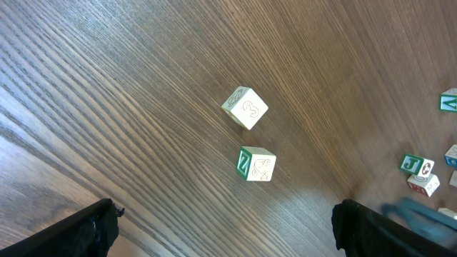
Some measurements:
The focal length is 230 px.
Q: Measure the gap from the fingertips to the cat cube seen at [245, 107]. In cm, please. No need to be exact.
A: 14 centimetres.
